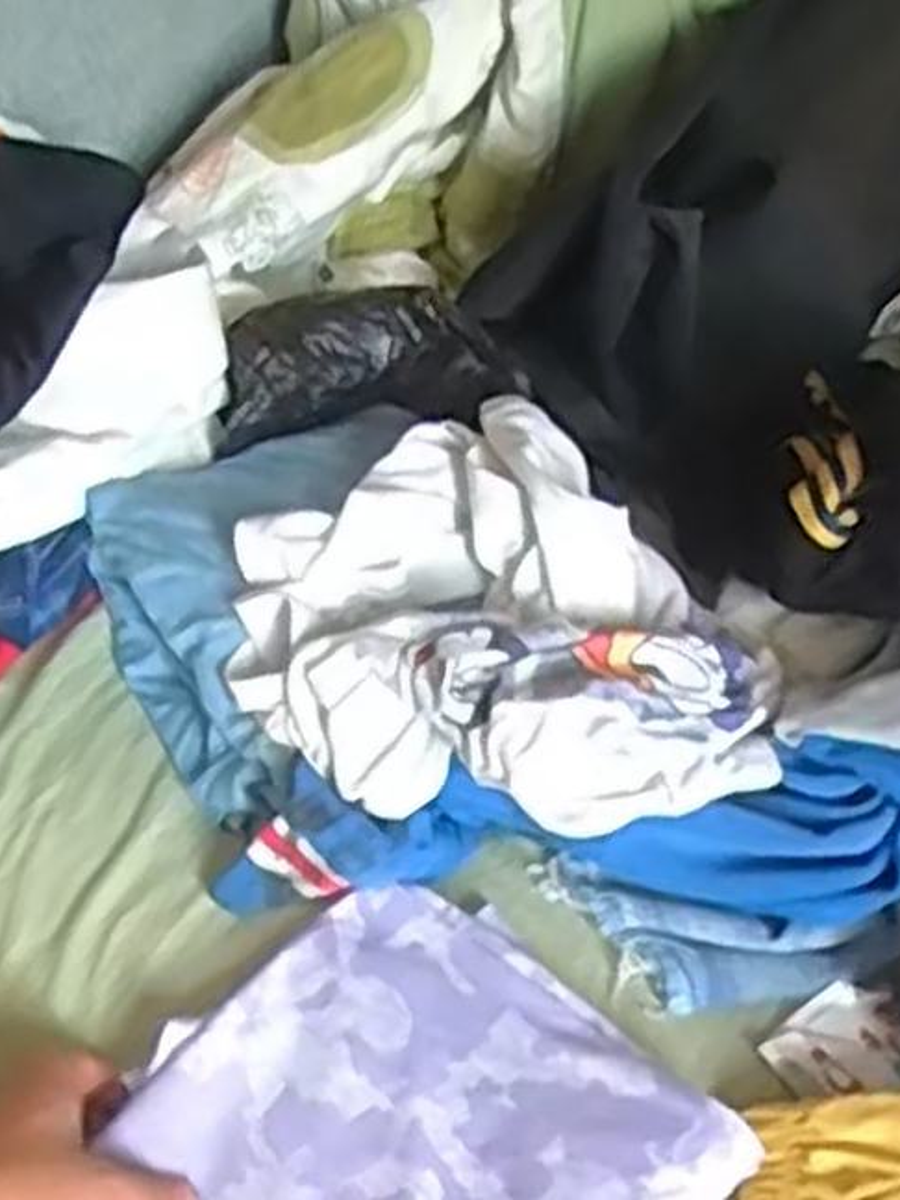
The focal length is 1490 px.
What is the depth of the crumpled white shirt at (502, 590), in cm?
71.0
